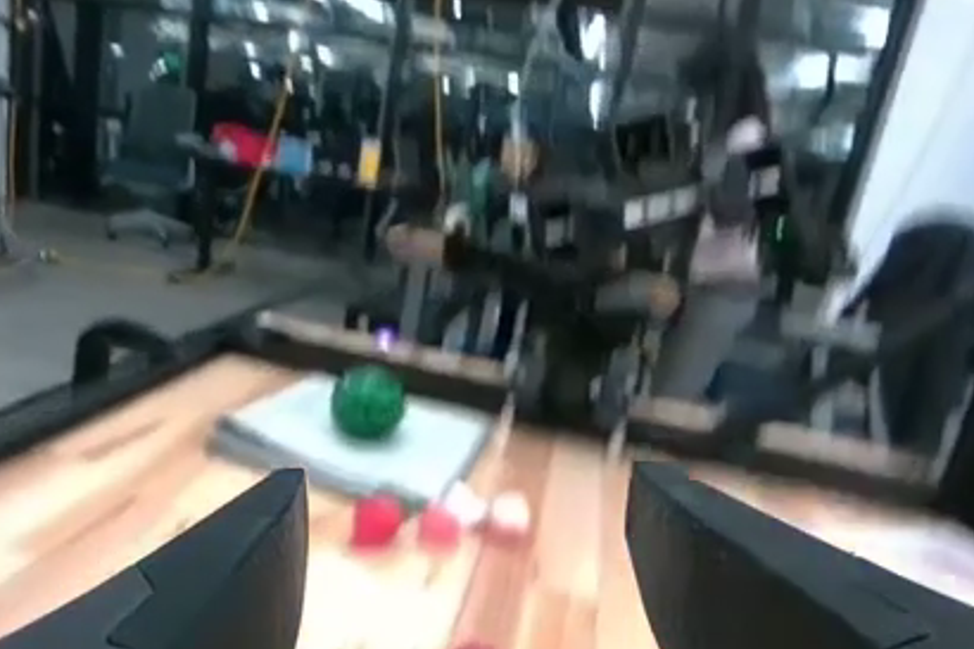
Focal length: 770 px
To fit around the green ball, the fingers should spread 2.4 in.
